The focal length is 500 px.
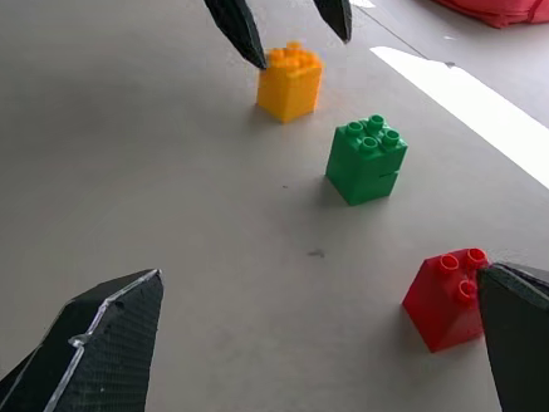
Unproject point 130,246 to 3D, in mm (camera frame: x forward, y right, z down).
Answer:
(259, -76, 22)

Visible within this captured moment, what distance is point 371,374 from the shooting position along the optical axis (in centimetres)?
22.1

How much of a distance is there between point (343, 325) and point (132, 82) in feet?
0.78

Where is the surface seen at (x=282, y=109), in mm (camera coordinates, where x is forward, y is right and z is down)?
(346, 5, -66)

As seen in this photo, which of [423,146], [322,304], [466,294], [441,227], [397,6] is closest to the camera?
[466,294]

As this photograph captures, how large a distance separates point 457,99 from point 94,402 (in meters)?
0.39

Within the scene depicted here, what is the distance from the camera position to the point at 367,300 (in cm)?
25.1

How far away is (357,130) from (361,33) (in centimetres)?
21.3

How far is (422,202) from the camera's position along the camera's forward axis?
307 mm

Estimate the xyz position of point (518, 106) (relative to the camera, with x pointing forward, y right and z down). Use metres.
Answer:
(0.402, 0.199, -0.081)

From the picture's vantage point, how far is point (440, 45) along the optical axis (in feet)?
1.51

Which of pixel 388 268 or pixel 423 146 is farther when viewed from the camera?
pixel 423 146

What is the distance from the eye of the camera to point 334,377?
0.717 feet

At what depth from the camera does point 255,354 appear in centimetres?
22.3

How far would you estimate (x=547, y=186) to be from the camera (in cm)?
33.1

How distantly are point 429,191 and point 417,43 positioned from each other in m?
0.20

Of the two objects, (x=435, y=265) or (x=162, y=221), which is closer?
(x=435, y=265)

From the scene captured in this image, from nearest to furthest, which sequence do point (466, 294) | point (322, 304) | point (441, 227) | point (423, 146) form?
point (466, 294) < point (322, 304) < point (441, 227) < point (423, 146)

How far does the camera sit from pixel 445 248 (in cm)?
28.1

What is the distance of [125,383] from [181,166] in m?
0.24

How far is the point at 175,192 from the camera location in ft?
0.95

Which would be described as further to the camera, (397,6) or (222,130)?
(397,6)

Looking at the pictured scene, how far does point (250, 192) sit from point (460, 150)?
15.9cm
